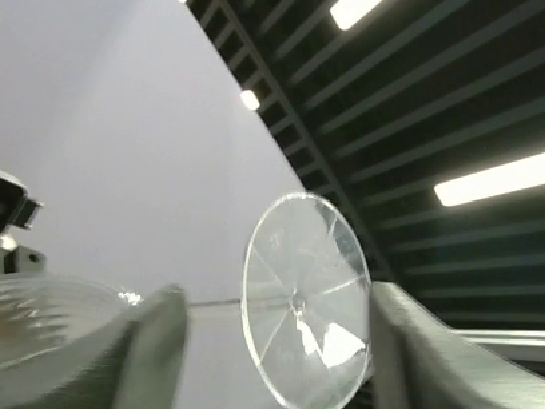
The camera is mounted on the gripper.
### From this vantage point, how far off is the spot at (512, 230)?
2.15 meters

### From this vantage point, how far off is the spot at (496, 265)?
2.32 meters

### From this vantage point, how far off is the spot at (205, 350)?
0.88 meters

### From this vantage point, how far off is the spot at (490, 203)?
2.26 meters

